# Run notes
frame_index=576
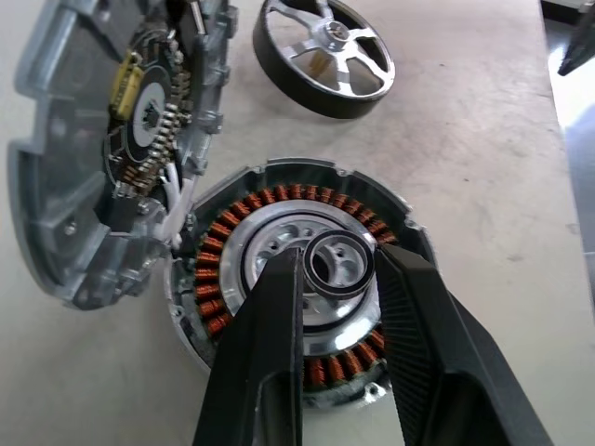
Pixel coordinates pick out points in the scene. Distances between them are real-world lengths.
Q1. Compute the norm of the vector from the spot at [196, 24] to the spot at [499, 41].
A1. 31.0 centimeters

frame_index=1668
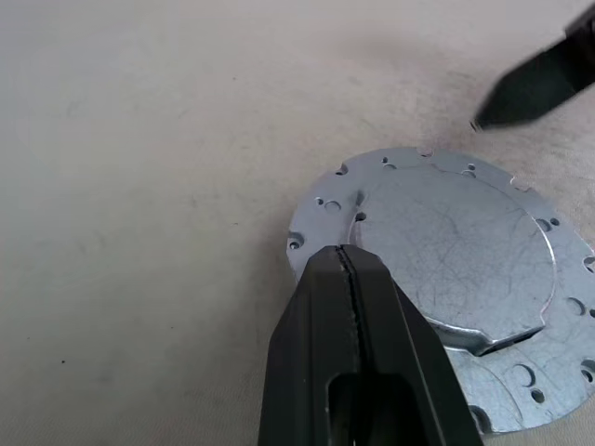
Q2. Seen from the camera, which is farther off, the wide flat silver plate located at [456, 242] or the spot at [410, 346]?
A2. the wide flat silver plate located at [456, 242]

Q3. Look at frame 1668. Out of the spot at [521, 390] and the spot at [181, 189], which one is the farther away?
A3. the spot at [181, 189]

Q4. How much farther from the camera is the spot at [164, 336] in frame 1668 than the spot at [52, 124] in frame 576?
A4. 7.3 centimeters

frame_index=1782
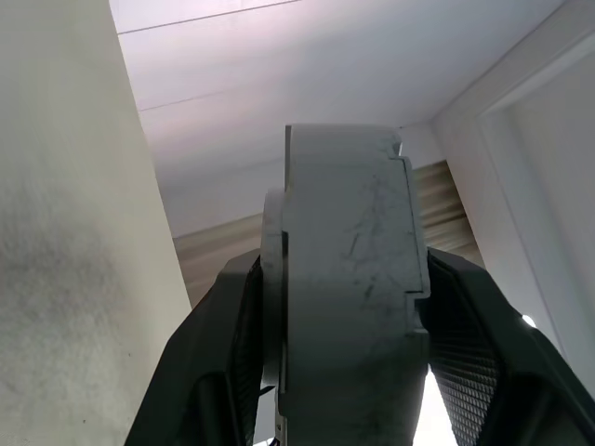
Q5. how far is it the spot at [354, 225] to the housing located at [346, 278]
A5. 1.3 centimeters

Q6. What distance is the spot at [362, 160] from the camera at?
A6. 9.3 centimeters

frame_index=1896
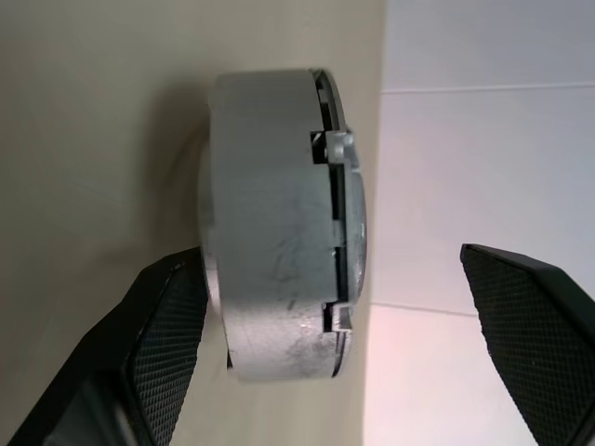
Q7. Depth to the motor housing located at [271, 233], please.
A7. 7.8 centimeters

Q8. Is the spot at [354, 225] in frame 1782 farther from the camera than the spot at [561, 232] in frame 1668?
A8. no

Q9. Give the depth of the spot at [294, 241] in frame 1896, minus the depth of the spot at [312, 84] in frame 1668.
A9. -15.1 centimeters

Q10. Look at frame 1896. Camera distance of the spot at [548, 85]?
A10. 48.6 centimeters

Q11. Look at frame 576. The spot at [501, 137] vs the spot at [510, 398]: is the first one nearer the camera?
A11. no

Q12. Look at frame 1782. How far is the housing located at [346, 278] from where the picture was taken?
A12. 7.8 centimeters

